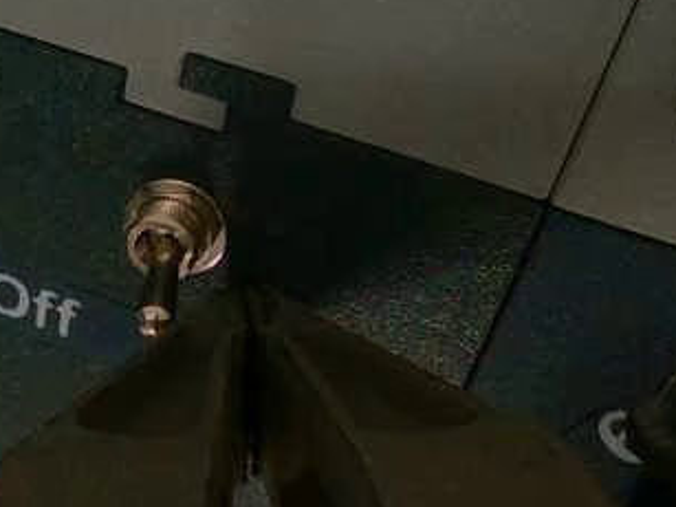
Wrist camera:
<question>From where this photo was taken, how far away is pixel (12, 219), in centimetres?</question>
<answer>15.2 centimetres</answer>
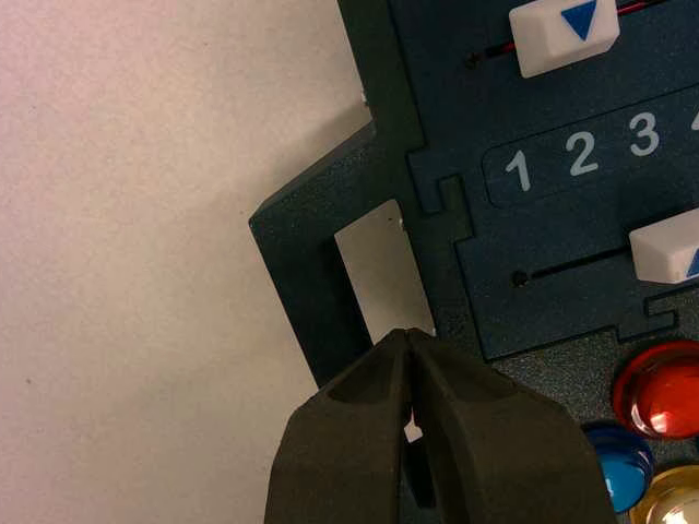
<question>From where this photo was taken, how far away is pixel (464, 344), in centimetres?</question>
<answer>12.4 centimetres</answer>
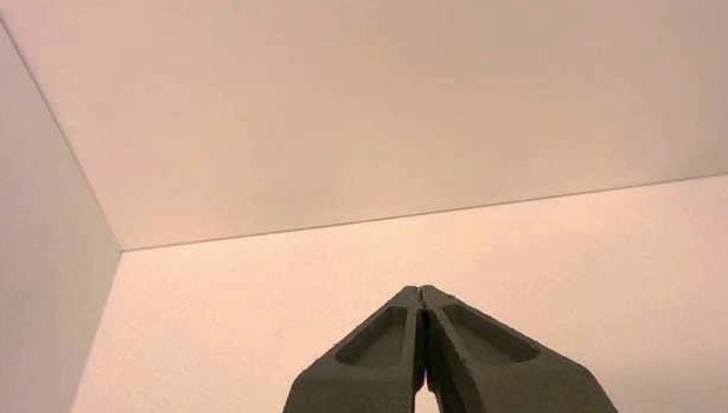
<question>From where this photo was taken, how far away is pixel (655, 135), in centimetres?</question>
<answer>63.1 centimetres</answer>
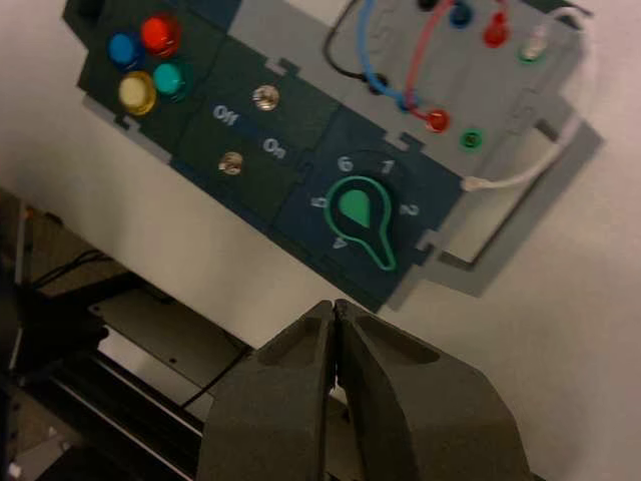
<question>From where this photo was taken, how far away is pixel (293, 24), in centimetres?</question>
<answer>28.6 centimetres</answer>
